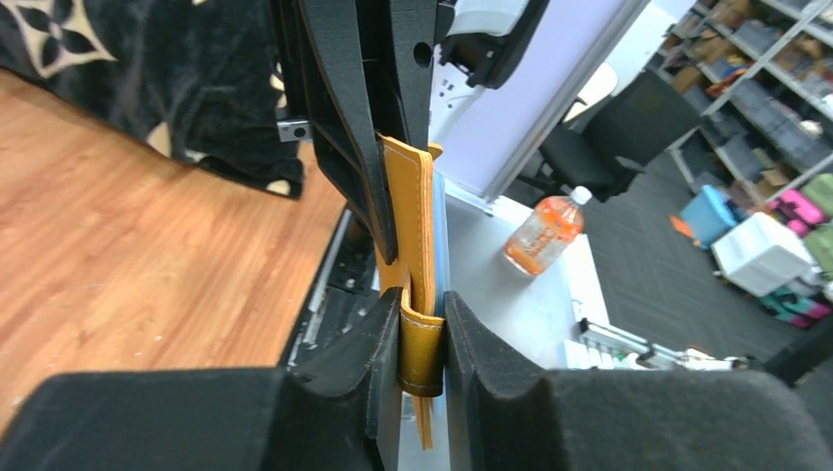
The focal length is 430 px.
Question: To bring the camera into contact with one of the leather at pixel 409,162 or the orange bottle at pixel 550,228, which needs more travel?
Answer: the orange bottle

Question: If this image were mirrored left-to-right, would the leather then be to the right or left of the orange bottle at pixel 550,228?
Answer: right

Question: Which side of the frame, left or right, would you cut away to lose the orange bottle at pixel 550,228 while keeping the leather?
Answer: right

